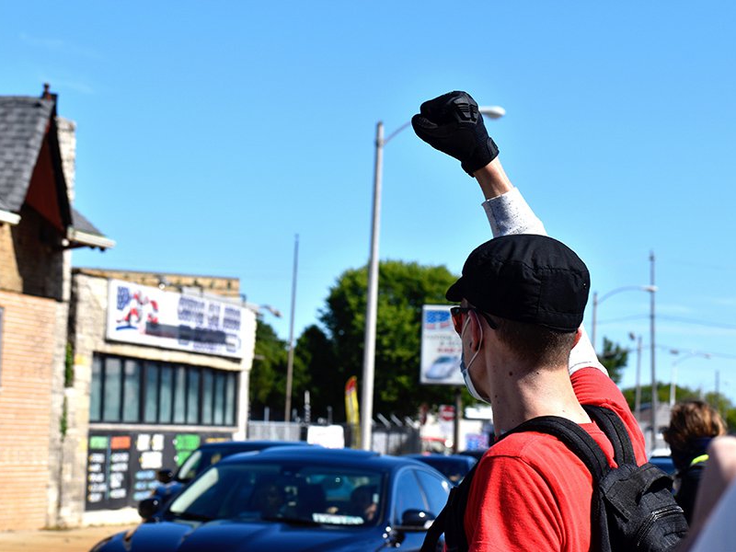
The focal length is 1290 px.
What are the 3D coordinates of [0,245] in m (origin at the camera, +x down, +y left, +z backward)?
(-0.47, 5.65, -19.79)

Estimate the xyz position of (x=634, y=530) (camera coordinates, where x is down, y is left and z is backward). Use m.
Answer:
(0.46, -0.48, -2.35)

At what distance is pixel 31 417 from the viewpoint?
20.8m

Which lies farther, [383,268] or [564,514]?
[383,268]

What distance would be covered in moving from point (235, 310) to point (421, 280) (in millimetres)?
47110

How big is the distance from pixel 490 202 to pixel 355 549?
5.27 metres

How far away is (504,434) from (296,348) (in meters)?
77.6

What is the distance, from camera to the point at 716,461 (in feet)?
4.22

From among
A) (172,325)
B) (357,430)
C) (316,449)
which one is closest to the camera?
(316,449)

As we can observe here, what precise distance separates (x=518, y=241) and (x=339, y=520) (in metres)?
6.34

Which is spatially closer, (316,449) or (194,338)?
(316,449)

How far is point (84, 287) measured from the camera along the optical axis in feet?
75.1

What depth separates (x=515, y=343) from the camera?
2529mm

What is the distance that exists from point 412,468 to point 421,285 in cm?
6701

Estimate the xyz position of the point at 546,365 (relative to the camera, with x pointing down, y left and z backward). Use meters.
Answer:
(0.18, -0.35, -2.53)

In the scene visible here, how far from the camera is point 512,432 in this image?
8.00 ft

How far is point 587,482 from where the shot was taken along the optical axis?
238 centimetres

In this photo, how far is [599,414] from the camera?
2.79m

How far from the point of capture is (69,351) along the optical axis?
22.4 metres

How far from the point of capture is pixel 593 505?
2364 mm

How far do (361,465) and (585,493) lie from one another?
22.6 feet

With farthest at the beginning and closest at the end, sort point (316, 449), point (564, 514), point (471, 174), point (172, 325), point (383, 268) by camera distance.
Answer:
point (383, 268), point (172, 325), point (316, 449), point (471, 174), point (564, 514)
